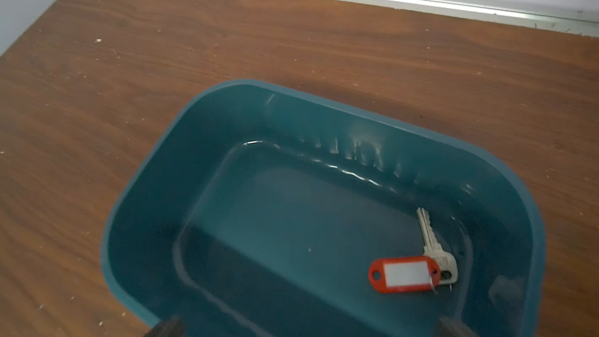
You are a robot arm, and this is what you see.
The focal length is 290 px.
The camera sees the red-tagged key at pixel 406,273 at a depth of 200 millimetres.
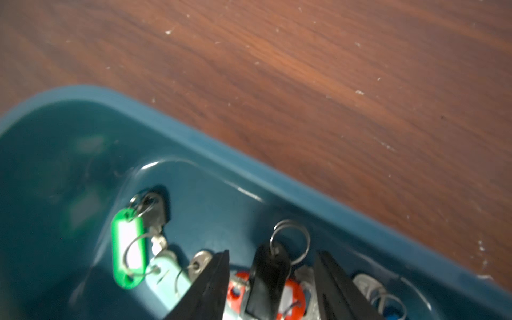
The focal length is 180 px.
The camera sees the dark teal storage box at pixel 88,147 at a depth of 93 millimetres.
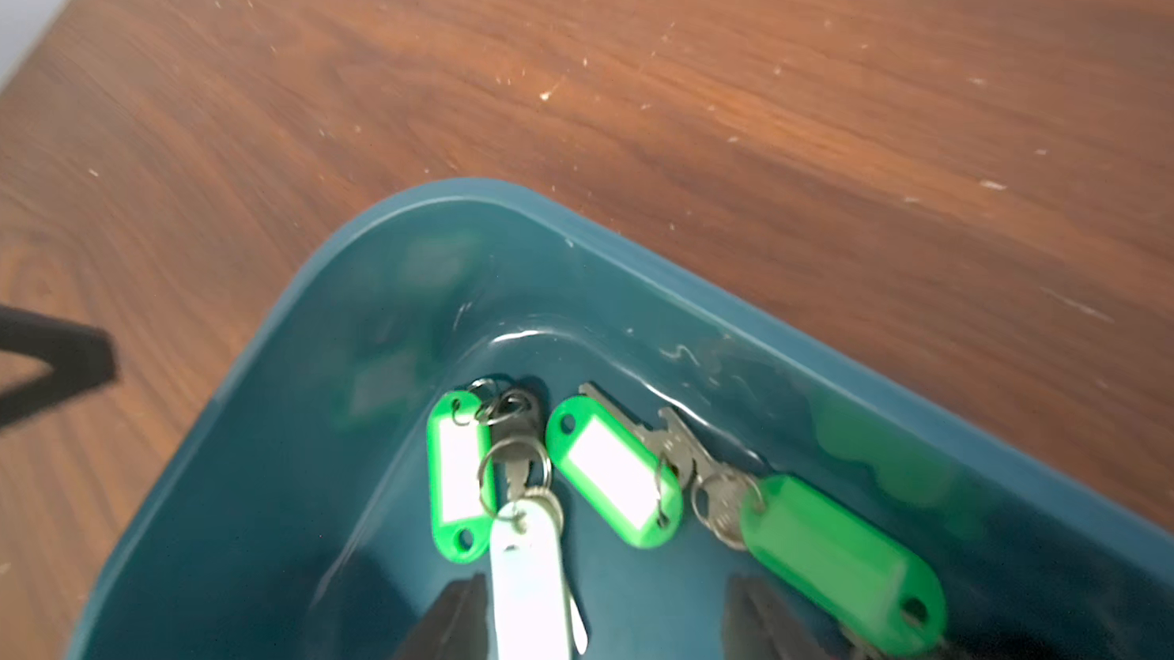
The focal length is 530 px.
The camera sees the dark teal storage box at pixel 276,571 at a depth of 152 millimetres.
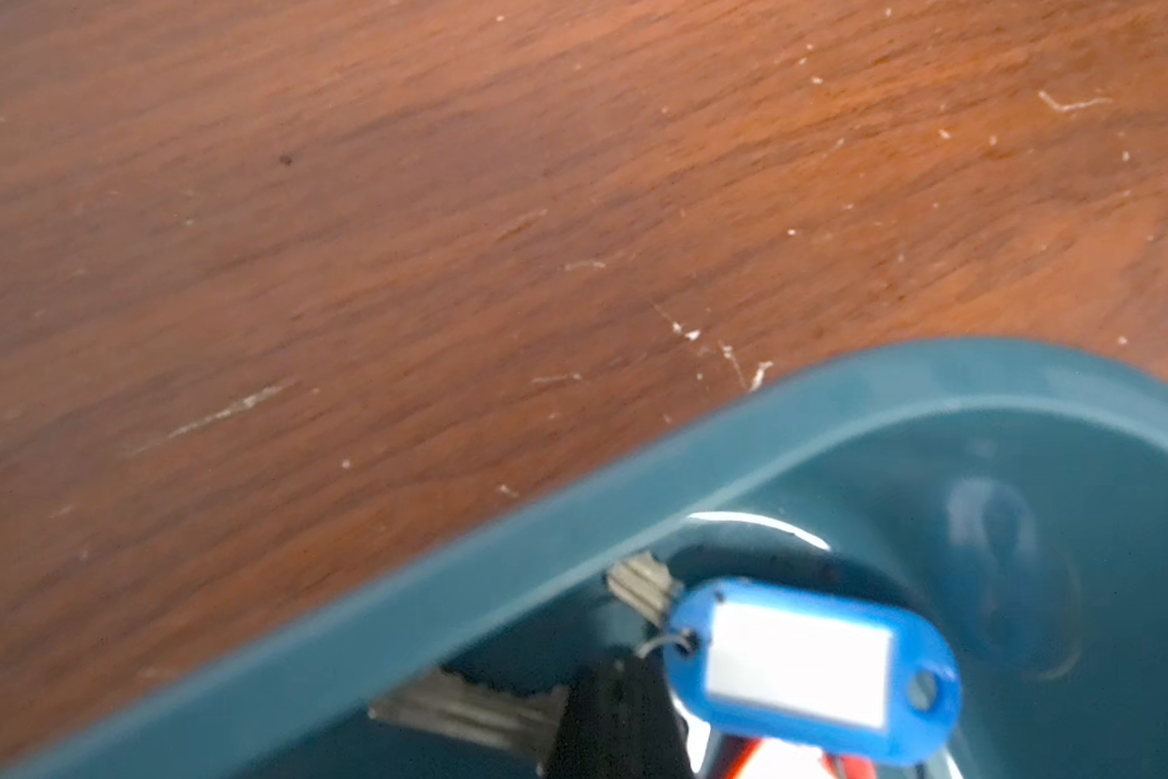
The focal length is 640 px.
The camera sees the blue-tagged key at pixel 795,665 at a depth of 95 millimetres.
